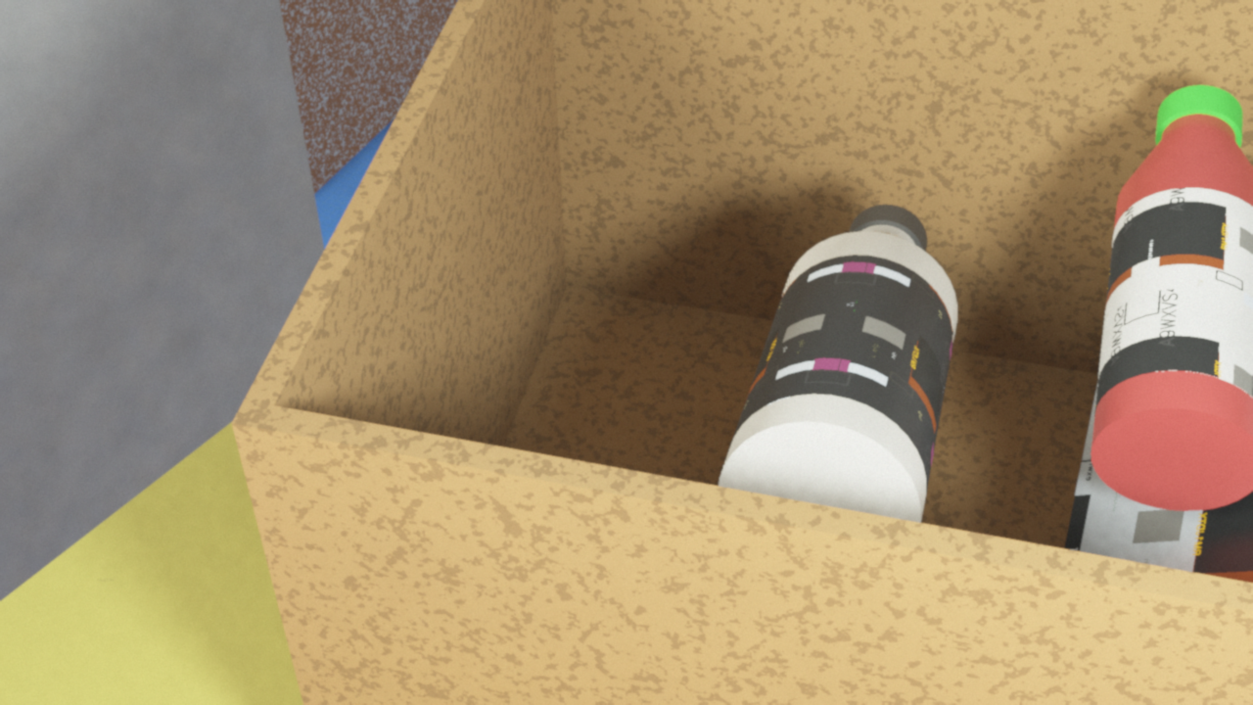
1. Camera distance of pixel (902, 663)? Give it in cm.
The camera sees pixel (902, 663) at a depth of 51.3 cm.
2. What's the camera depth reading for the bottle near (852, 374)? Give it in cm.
Relative to the camera, the bottle near (852, 374) sits at a depth of 55.7 cm.
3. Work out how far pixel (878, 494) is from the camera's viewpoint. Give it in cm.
The depth of pixel (878, 494) is 54.3 cm.
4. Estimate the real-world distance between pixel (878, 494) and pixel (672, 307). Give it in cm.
The real-world distance between pixel (878, 494) and pixel (672, 307) is approximately 31.7 cm.
